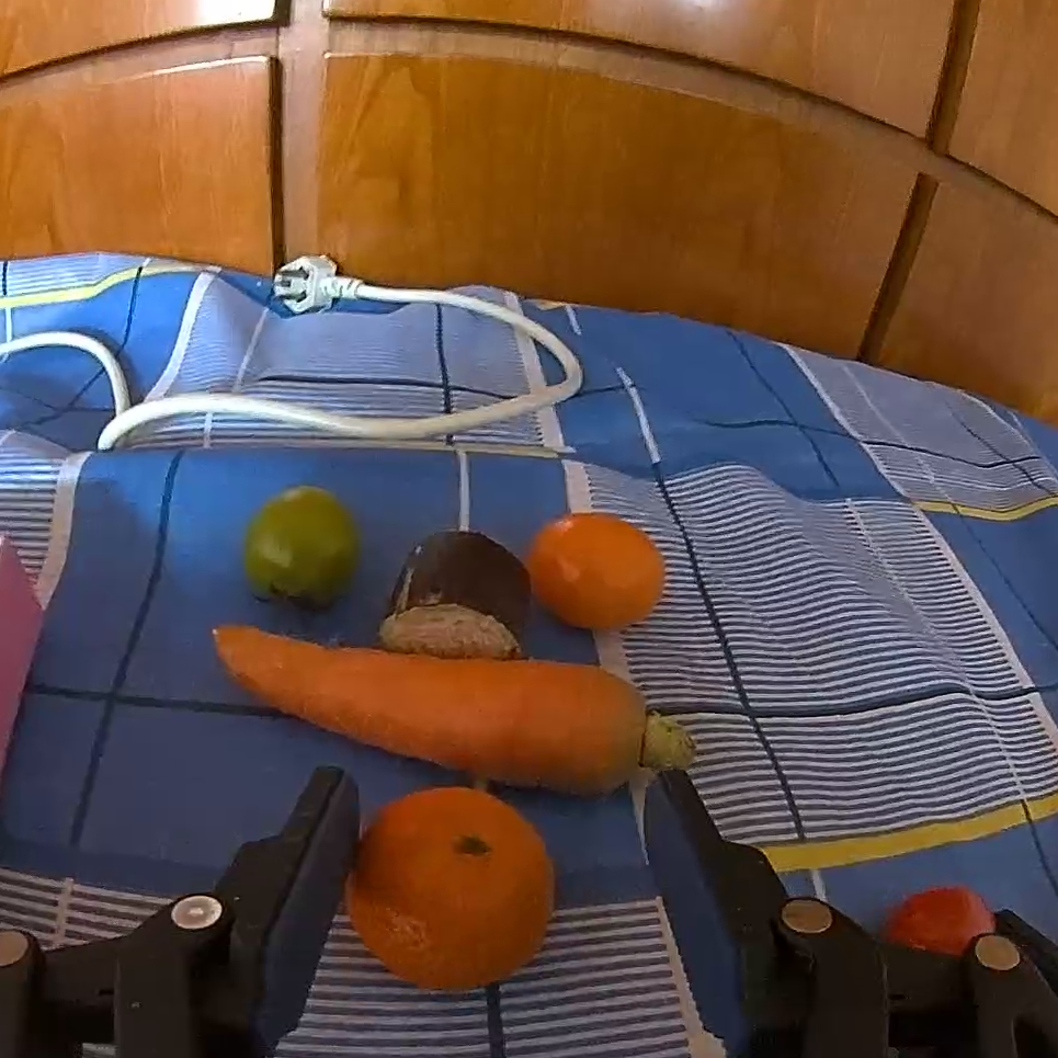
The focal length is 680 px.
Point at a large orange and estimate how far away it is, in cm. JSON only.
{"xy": [452, 877], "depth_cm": 10.8}
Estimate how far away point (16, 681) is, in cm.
14.2
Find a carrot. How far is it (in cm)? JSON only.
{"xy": [525, 724], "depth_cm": 14.3}
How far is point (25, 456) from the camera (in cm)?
18.8
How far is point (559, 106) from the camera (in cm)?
28.5
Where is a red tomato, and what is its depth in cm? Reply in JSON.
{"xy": [945, 917], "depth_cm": 12.0}
